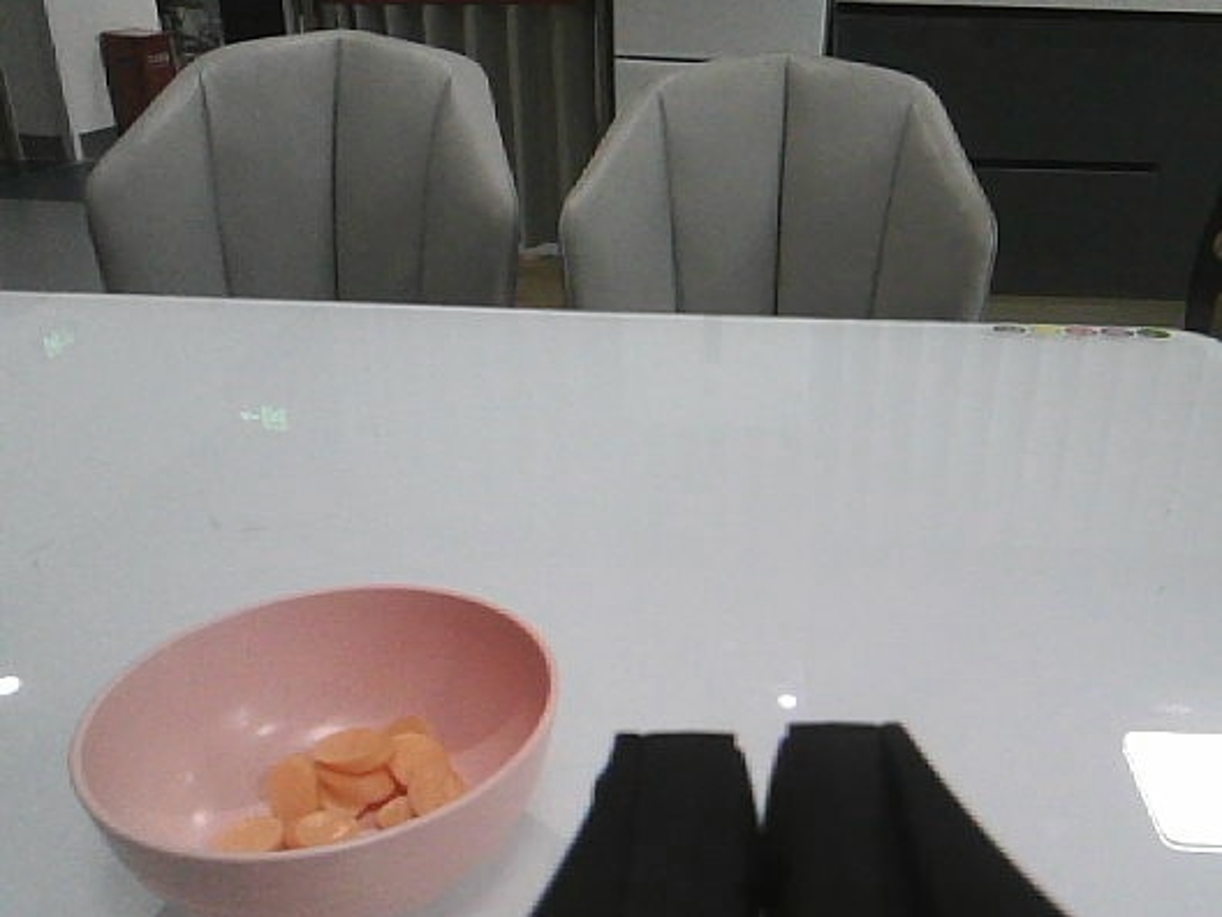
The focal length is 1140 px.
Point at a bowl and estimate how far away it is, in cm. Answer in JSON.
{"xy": [177, 744], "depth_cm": 34.6}
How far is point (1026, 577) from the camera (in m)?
0.54
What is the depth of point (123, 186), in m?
1.27
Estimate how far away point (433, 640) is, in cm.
38.8
